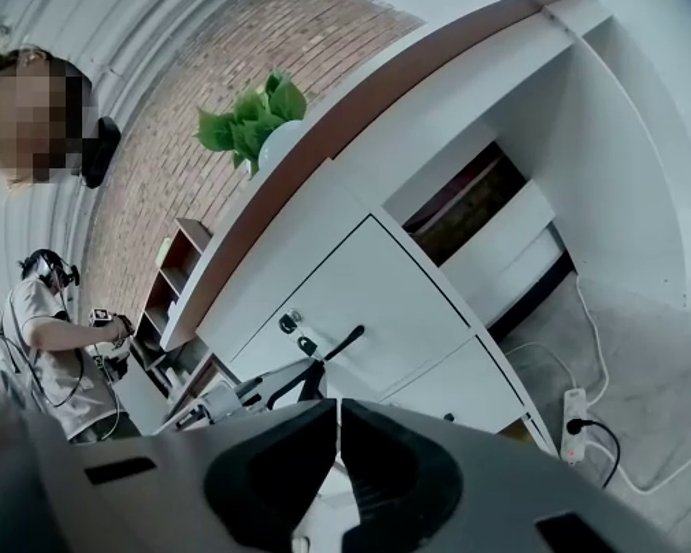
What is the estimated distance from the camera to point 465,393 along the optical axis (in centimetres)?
23.2

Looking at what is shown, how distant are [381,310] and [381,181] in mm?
145

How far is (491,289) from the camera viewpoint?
26.90 inches

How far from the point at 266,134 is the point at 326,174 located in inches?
5.32

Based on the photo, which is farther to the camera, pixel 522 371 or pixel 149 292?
pixel 149 292

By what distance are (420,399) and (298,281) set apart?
0.223 m

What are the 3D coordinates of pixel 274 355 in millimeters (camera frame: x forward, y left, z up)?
(265, 99, -109)

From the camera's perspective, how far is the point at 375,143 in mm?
215

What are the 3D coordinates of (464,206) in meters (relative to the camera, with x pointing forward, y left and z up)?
(0.702, -0.444, 0.268)

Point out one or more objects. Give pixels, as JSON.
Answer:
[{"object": "power strip", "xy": [575, 438]}]

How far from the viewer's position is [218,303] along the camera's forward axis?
0.868 feet

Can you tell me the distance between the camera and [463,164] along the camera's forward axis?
0.553 m

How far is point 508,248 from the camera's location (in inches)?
21.92

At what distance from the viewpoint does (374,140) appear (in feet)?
0.703

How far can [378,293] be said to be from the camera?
0.753ft

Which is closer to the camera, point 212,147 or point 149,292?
point 212,147

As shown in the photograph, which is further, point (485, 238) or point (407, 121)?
point (485, 238)

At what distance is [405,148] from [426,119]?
46 millimetres
